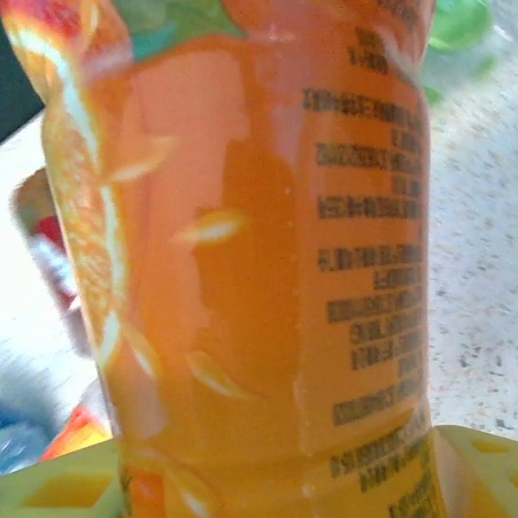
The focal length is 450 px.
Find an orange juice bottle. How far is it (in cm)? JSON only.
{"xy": [237, 144], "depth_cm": 5.4}
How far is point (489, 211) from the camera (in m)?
0.23
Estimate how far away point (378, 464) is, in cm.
6.2
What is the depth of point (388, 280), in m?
0.07
